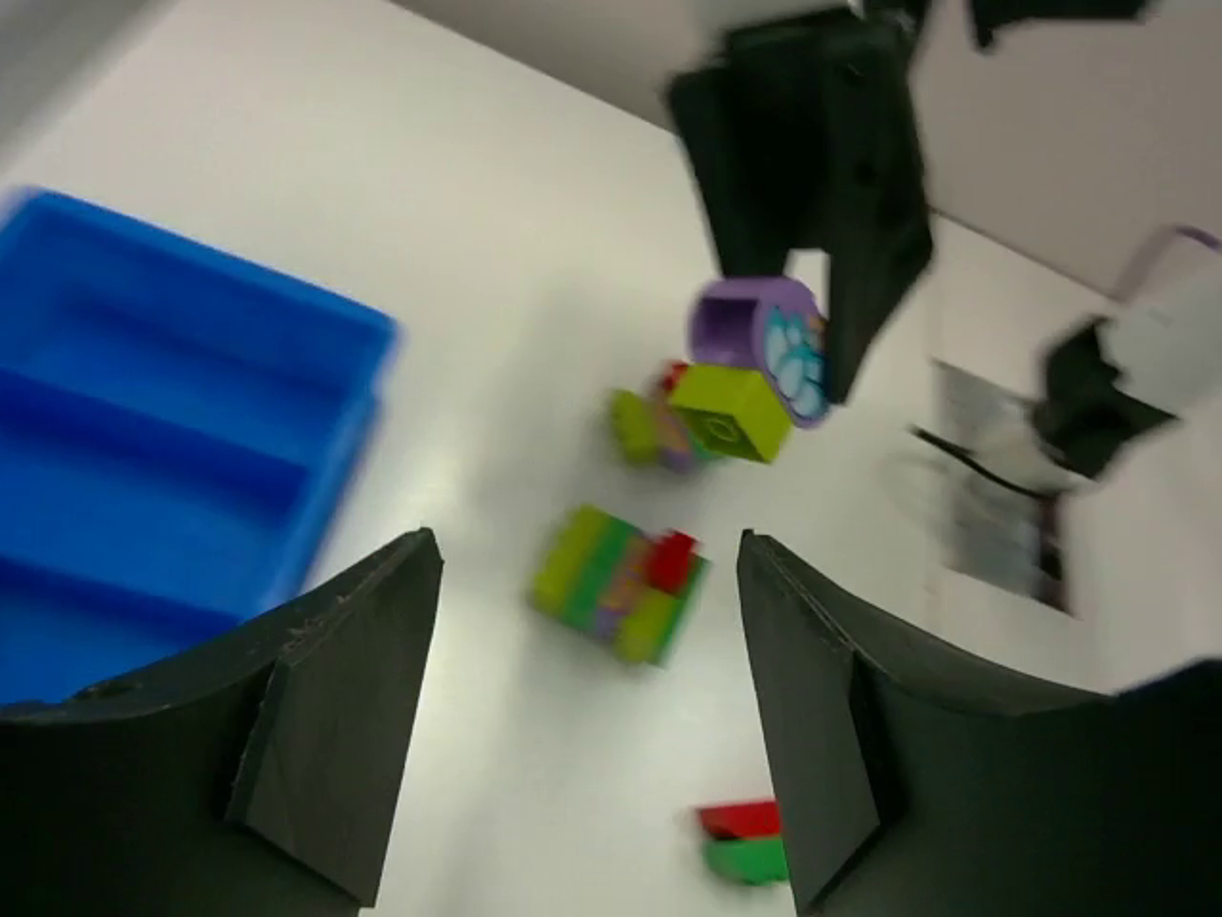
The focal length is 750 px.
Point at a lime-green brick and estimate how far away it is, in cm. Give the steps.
Location: (728, 405)
Edge pixels: (670, 395), (790, 425)
Apparent span = sqrt((790 - 670)^2 + (425 - 395)^2) = 124 px
Real span ≈ 4.5 cm
Distance = focal length * real span / apparent span = 750 * 4.5 / 124 = 27.2 cm
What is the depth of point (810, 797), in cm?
9.8
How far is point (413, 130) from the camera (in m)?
0.59
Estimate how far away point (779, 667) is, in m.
0.11
